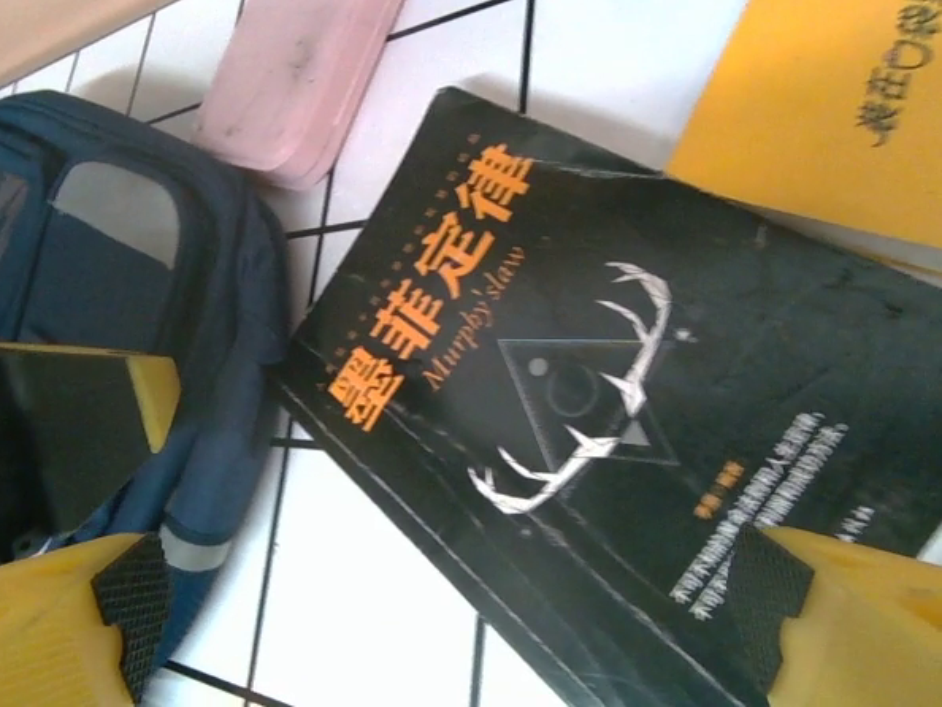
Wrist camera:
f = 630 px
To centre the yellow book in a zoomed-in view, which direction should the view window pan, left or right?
Right
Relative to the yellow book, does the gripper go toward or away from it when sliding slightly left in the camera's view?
Away from
